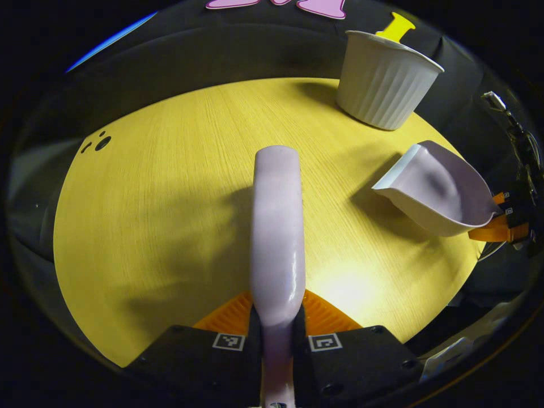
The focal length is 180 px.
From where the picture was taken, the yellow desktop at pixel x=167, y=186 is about 0.225 metres away.
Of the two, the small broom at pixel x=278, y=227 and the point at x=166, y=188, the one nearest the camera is the small broom at pixel x=278, y=227.
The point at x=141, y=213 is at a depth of 0.204 metres.
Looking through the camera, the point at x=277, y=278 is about 0.111 metres away.
